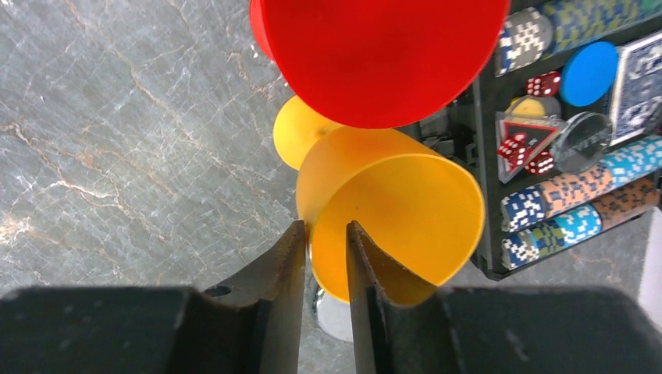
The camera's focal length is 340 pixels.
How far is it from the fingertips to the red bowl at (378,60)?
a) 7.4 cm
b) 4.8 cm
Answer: a
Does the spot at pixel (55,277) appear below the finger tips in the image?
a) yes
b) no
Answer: a
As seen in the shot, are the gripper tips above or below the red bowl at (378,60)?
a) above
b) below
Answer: b
